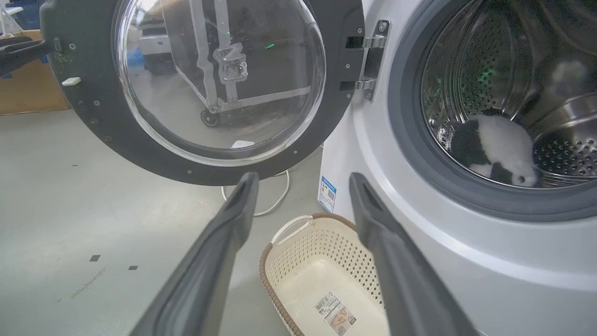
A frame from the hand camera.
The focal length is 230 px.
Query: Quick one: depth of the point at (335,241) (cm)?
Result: 56.8 cm
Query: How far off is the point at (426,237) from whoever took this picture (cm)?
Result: 41.2 cm
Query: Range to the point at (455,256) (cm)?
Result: 37.1 cm
